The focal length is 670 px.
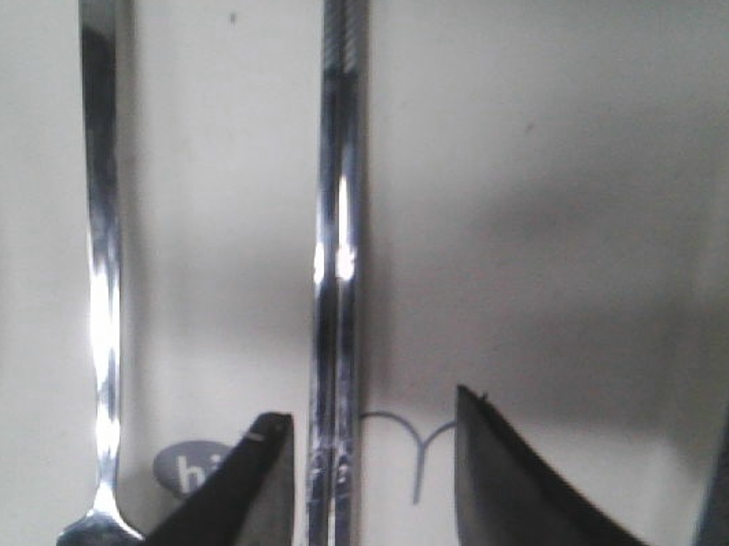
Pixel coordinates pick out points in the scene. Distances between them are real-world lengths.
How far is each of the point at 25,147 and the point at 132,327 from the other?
4.6 cm

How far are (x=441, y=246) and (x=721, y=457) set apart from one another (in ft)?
0.273

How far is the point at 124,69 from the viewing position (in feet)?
0.477

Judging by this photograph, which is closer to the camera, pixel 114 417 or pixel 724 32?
pixel 724 32

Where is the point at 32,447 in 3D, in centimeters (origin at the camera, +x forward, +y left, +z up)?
(16.9, 8.3, -4.3)

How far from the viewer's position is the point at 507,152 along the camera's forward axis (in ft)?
0.476

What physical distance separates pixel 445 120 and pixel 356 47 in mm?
24

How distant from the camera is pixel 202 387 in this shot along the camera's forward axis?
0.535 feet

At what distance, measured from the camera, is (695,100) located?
14.0 cm

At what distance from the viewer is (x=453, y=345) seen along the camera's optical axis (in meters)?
0.156

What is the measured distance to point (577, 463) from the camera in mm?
161

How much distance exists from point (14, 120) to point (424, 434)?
11.7 centimetres

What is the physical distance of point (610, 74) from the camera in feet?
0.458

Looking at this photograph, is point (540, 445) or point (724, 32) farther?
point (540, 445)

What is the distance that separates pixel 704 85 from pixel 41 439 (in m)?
0.171

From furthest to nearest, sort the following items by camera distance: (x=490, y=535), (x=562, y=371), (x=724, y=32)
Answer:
(x=562, y=371) → (x=724, y=32) → (x=490, y=535)

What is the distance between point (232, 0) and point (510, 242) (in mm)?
78

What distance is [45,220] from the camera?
0.509ft

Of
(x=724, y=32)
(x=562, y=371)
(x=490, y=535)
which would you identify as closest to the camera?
(x=490, y=535)

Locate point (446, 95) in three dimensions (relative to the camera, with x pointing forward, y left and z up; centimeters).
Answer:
(14.3, -1.7, 3.8)

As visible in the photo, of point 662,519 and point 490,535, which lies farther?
point 662,519

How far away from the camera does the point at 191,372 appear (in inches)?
6.39

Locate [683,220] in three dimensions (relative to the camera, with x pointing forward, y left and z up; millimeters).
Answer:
(146, -68, 11)
